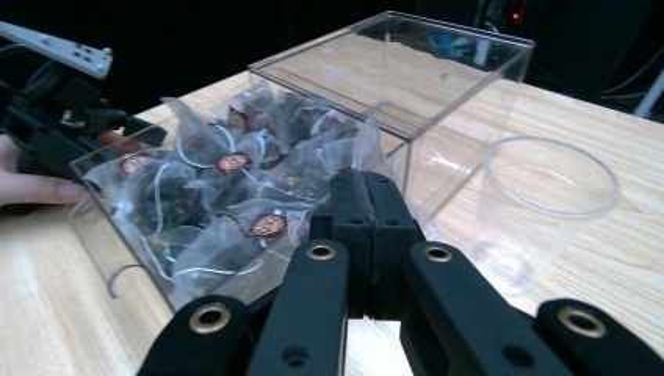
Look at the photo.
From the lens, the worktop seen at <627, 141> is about 365 mm away.
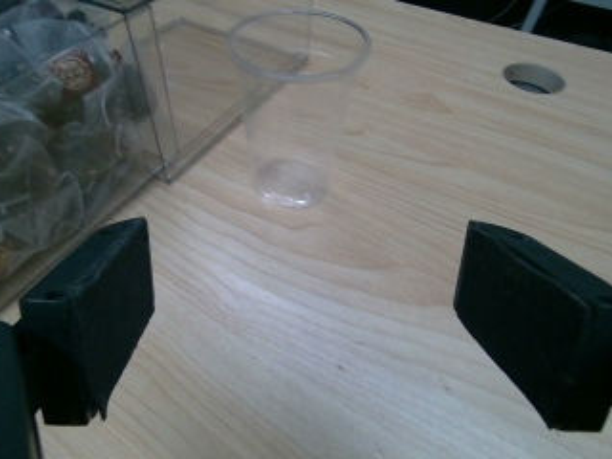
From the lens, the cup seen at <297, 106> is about 191 mm away.
